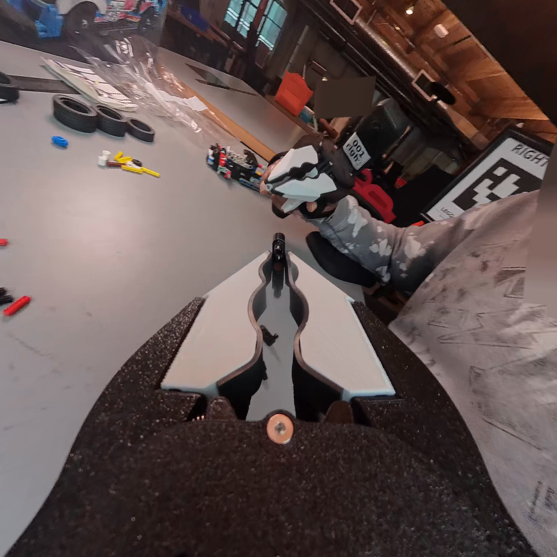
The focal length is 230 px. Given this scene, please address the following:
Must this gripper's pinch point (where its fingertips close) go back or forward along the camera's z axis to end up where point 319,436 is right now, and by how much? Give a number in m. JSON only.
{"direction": "back", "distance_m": 0.102}

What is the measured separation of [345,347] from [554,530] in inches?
8.88

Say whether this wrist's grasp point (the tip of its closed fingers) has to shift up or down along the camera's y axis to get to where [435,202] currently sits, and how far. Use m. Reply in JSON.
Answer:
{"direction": "up", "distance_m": 0.237}

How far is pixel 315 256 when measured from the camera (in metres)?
0.444

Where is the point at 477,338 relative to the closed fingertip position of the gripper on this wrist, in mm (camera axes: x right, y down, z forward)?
(205, 76, 88)

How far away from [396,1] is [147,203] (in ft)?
24.034

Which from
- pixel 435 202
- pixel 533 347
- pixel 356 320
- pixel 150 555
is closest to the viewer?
pixel 150 555

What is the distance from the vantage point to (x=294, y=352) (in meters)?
0.075

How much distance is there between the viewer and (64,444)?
126mm

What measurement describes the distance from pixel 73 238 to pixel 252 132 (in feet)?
2.114

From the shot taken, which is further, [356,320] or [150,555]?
[356,320]

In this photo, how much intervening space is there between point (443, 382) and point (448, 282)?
13.6 cm

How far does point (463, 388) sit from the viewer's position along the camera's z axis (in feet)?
0.738

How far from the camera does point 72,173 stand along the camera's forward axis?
0.254 m

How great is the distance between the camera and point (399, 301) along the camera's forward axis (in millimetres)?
1832

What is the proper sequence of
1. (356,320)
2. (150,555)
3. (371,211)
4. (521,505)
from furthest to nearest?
(371,211) > (521,505) > (356,320) > (150,555)

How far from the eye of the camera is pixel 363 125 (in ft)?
0.956

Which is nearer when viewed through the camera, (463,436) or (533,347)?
(463,436)

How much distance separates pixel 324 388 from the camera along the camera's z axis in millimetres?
67

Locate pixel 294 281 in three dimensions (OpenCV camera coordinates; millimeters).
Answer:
(7, 1, 109)

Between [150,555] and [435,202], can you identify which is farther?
[435,202]

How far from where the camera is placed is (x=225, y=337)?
7.9 centimetres

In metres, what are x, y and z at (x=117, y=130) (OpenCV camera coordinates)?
(-0.234, -0.216, 0.340)

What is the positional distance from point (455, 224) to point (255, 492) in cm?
47.8

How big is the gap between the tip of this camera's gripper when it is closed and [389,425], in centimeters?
11.2

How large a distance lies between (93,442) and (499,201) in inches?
19.83

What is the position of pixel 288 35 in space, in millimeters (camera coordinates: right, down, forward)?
(200, -4724, 4544)
